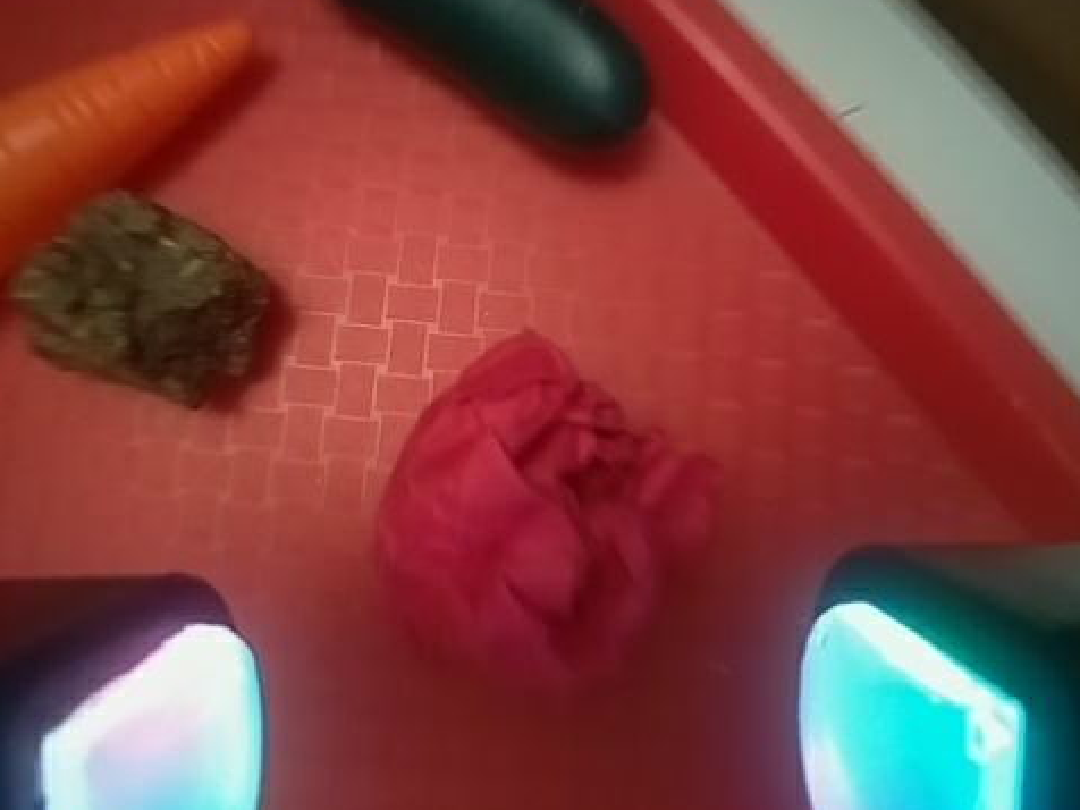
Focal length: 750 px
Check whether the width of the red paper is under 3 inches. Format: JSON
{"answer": true}
